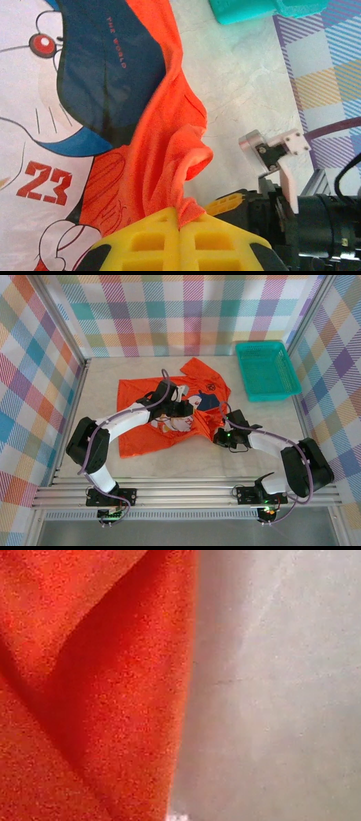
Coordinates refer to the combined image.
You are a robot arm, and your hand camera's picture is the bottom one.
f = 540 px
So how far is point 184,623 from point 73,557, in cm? ~2.2 centimetres
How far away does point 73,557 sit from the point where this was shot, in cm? ~9.2 centimetres
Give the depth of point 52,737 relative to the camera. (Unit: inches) ~4.1 inches
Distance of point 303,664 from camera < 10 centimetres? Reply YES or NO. YES
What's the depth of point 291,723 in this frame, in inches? ~3.5 inches
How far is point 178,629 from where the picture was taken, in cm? ~9.3 centimetres
